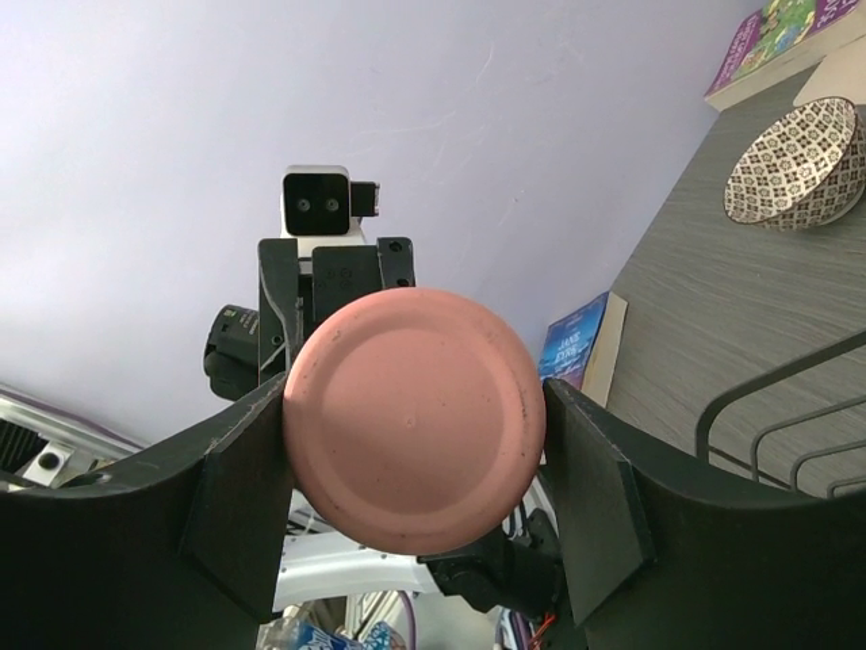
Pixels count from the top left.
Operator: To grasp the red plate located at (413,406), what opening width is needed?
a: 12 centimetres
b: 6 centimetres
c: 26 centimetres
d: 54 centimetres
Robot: b
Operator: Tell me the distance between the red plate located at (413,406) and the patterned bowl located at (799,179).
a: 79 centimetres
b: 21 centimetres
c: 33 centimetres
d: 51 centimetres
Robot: d
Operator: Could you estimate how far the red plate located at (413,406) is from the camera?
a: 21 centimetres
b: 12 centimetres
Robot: b
